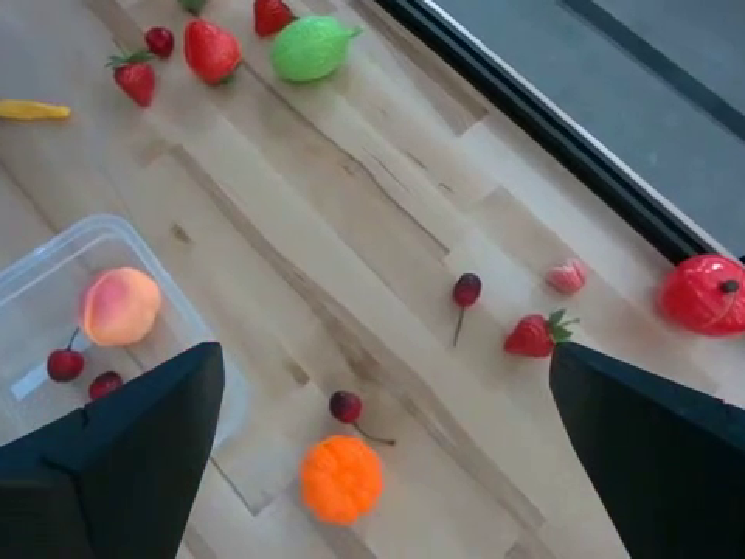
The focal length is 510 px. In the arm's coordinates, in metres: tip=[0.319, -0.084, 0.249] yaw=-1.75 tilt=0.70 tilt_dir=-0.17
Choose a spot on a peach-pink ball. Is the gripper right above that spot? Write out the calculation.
Peach-pink ball: pixel (121, 305)
Going straight down, the gripper lands at: (374, 427)
Error right in the picture ≈ -0.166 m
Error up in the picture ≈ 0.074 m
Picture right, in the arm's axes = (cos(yaw), sin(yaw)) = (cos(-1.75), sin(-1.75)) = (-0.178, -0.984)
Picture up, in the arm's axes = (-sin(yaw), cos(yaw)) = (0.984, -0.178)
Move = error right × picture right + error up × picture up = -0.166 × (-0.178, -0.984) + 0.074 × (0.984, -0.178) = (0.102, 0.150) m
Goal = tip + move = (0.319, -0.084) + (0.102, 0.150) = (0.421, 0.066) m
Length of the move = √(0.102² + 0.150²) = 0.181 m
Lined up (within 0.02 m)? 0.181 ≥ 0.02, so no
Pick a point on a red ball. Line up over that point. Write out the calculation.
Red ball: pixel (710, 295)
Going straight down, the gripper lands at: (374, 427)
Error right in the picture ≈ 0.227 m
Error up in the picture ≈ 0.082 m
Picture right, in the arm's axes = (cos(yaw), sin(yaw)) = (cos(-1.75), sin(-1.75)) = (-0.178, -0.984)
Picture up, in the arm's axes = (-sin(yaw), cos(yaw)) = (0.984, -0.178)
Move = error right × picture right + error up × picture up = 0.227 × (-0.178, -0.984) + 0.082 × (0.984, -0.178) = (0.040, -0.238) m
Goal = tip + move = (0.319, -0.084) + (0.040, -0.238) = (0.359, -0.322) m
Length of the move = √(0.040² + (-0.238)²) = 0.241 m
Already lined up (within 0.02 m)? 0.241 ≥ 0.02, so no
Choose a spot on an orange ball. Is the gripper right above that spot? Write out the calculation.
Orange ball: pixel (343, 477)
Going straight down, the gripper lands at: (374, 427)
Error right in the picture ≈ -0.020 m
Error up in the picture ≈ -0.032 m
Picture right, in the arm's axes = (cos(yaw), sin(yaw)) = (cos(-1.75), sin(-1.75)) = (-0.178, -0.984)
Picture up, in the arm's axes = (-sin(yaw), cos(yaw)) = (0.984, -0.178)
Move = error right × picture right + error up × picture up = -0.020 × (-0.178, -0.984) + (-0.032) × (0.984, -0.178) = (-0.028, 0.025) m
Goal = tip + move = (0.319, -0.084) + (-0.028, 0.025) = (0.291, -0.059) m
Length of the move = √((-0.028)² + 0.025²) = 0.038 m
Lined up (within 0.02 m)? 0.038 ≥ 0.02, so no
